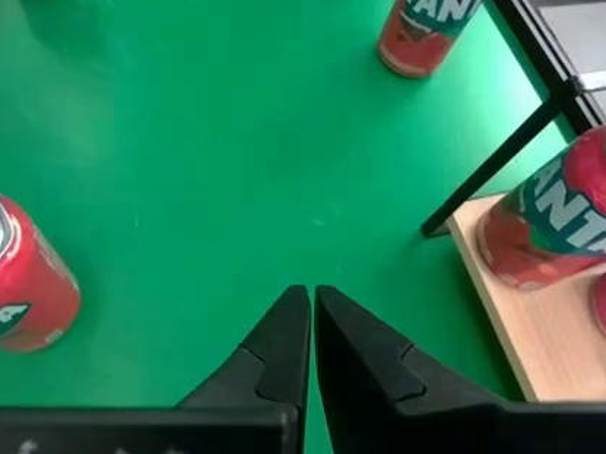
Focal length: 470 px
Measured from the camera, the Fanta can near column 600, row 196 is twenty-four centimetres away.
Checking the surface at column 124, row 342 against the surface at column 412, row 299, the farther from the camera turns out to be the surface at column 412, row 299.
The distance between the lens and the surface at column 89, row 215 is thirty-four centimetres.
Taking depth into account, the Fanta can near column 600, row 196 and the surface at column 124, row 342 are twenty-nine centimetres apart.
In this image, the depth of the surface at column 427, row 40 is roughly forty-one centimetres.
